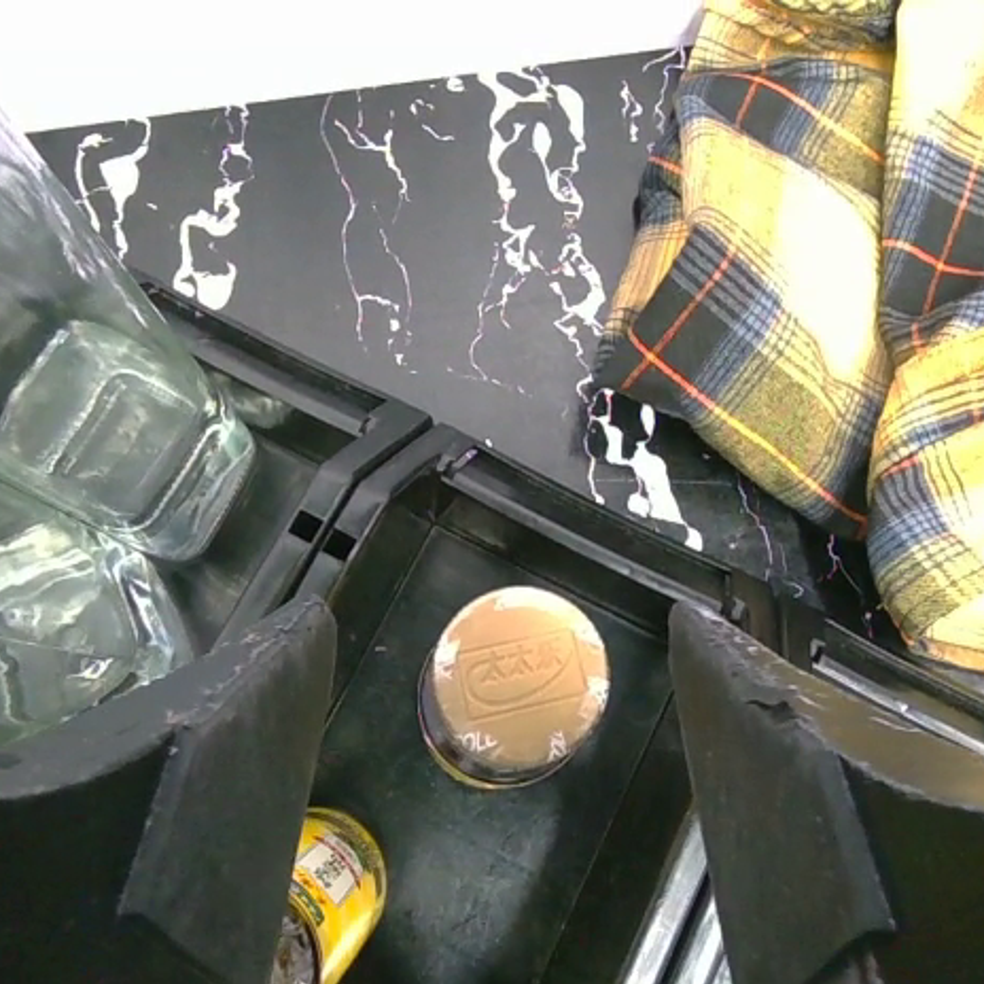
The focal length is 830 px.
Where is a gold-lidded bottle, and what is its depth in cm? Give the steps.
Pixel: (512, 690)
Edge pixels: (447, 623), (573, 749)
Apparent span = √((573 - 447)² + (749 - 623)²) = 178 px
Real span ≈ 2.7 cm
Distance = focal length · real span / apparent span = 830 · 2.7 / 178 = 12.6 cm
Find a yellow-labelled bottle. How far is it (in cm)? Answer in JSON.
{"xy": [331, 891], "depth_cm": 18.3}
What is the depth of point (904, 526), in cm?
24.7
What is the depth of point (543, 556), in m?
0.27
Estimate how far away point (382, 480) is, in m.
0.22
